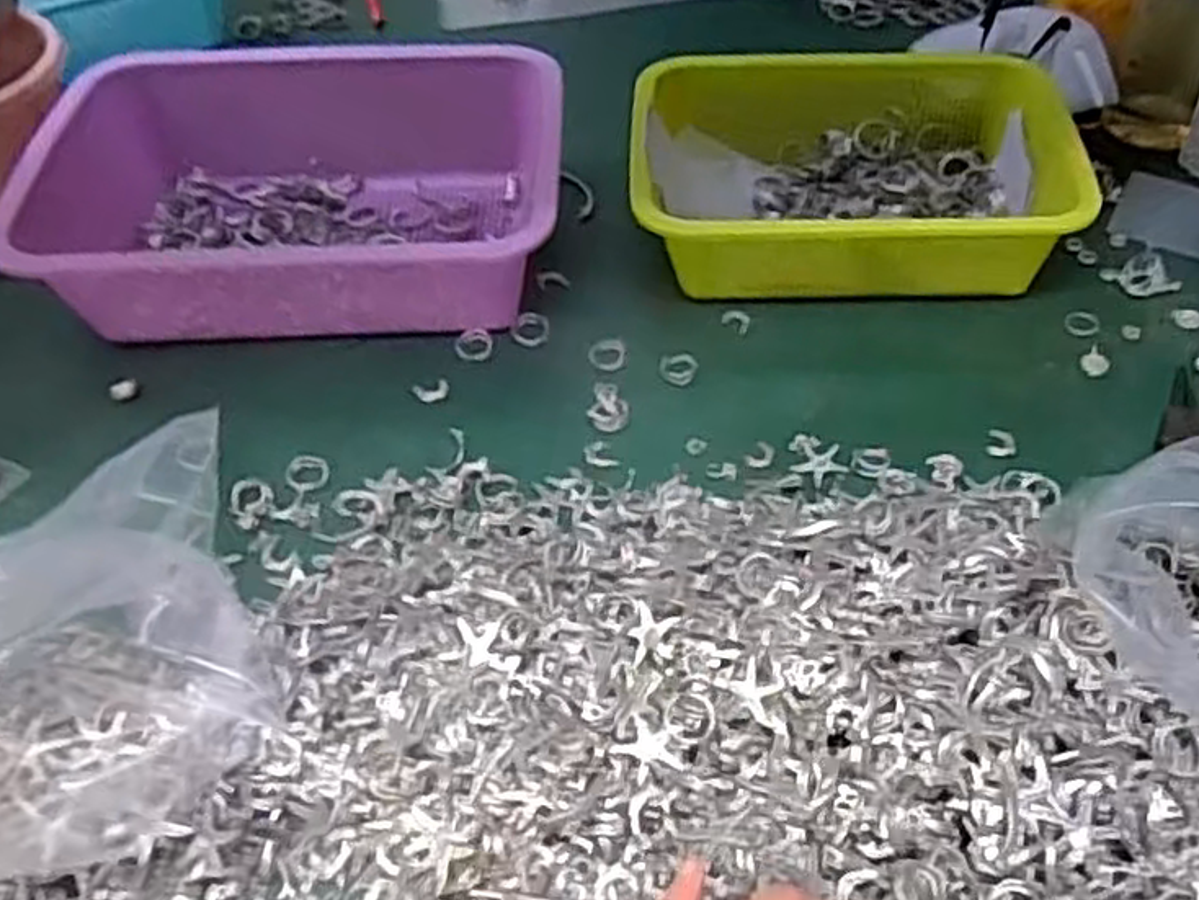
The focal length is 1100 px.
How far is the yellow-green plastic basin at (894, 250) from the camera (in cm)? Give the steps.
Endpoints: (628, 182), (1099, 182)
Real size ≈ 29.7 cm
Apparent size = 1099 - 628 = 471 px
Distance from the camera = focal length · real size / apparent size = 1100 · 29.7 / 471 = 69.4 cm
